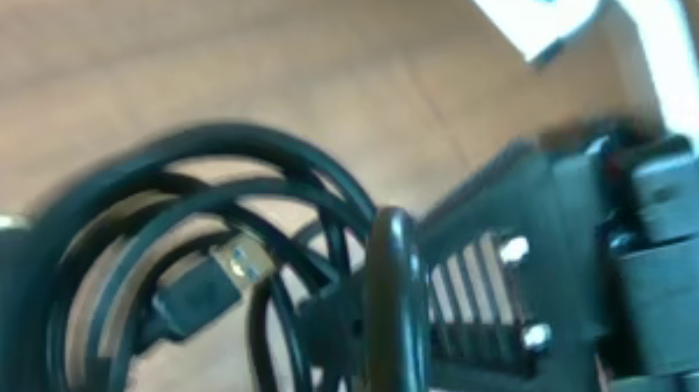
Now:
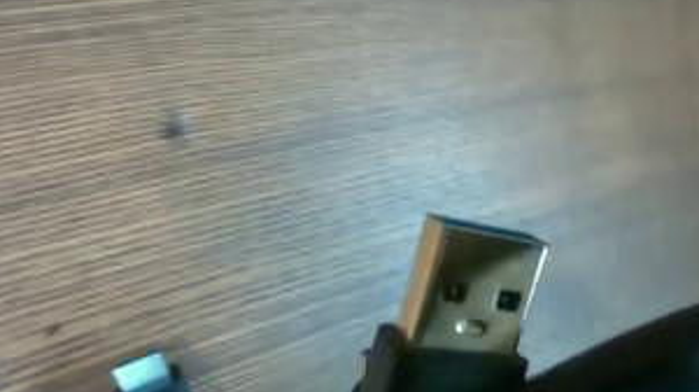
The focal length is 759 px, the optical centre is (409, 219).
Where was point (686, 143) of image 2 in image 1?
[456, 165]
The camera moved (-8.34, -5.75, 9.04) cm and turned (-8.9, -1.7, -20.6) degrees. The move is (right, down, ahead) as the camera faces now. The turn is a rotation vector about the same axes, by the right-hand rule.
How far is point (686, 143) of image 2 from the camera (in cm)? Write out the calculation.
Same point in image 1: (456, 165)
Lens distortion: small
Corrected for the turn = (456, 165) rotated by (8.9, 1.7, 20.6) degrees = (517, 71)
Parallax in x = 517 − 686 = -169 px
Pixels from centre = 517 − 409 = 108 px
Depth = (focal length × move right − pixels from centre × move ahead) / parallax = (759 × (-8.34) − 108 × 9.04) / (-169) = (-6330.06 − 976.32) / (-169) = -7306.38 / (-169) = 43.2 cm
